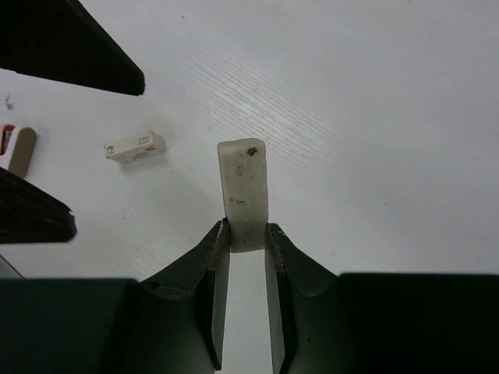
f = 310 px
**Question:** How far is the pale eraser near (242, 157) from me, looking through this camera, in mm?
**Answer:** 130

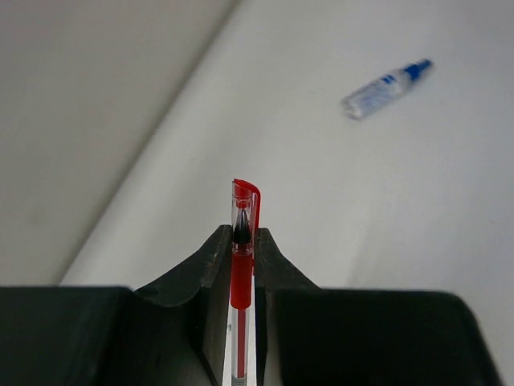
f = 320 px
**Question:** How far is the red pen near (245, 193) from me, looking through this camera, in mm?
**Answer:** 136

